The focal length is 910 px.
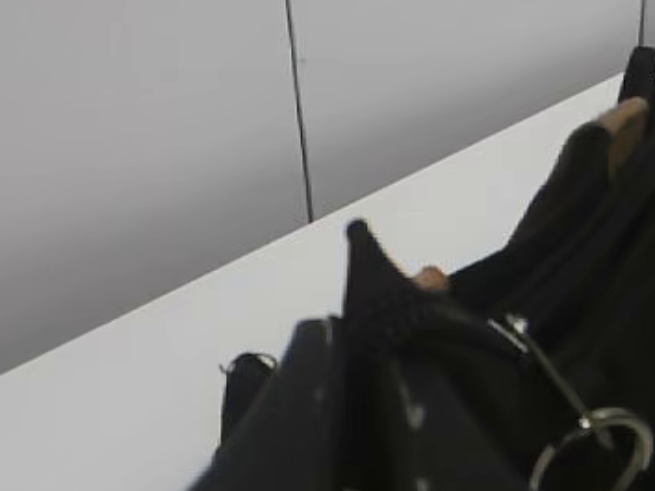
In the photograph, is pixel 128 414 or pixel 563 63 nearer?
pixel 128 414

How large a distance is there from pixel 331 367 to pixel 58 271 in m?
0.582

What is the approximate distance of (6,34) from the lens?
562 millimetres

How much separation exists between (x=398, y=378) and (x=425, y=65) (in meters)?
0.718

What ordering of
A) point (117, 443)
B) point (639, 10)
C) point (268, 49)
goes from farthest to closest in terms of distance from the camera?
point (639, 10) > point (268, 49) > point (117, 443)

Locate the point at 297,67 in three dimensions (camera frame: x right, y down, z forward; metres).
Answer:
(-0.024, -0.141, 0.710)

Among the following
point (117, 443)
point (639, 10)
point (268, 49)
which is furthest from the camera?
point (639, 10)

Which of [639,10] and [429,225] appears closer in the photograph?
[429,225]

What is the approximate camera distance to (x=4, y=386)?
1.728 ft

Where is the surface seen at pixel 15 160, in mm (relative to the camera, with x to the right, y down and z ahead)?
(-204, -56, 600)

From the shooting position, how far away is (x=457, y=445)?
0.089 meters

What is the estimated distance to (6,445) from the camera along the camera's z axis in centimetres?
48.6

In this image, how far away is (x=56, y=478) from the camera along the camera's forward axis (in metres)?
0.462

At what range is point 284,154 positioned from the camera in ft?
2.400

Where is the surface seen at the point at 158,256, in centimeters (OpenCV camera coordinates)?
(-12.8, 0.8, 69.8)

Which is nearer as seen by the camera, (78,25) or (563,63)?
(78,25)

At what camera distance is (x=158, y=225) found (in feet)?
2.252

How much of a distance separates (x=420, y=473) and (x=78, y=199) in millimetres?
586

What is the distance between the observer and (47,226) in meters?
0.633

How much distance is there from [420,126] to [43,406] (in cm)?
43.7

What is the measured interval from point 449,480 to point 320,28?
65.4cm

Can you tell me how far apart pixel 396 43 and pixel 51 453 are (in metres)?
0.442

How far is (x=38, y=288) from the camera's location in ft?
2.130
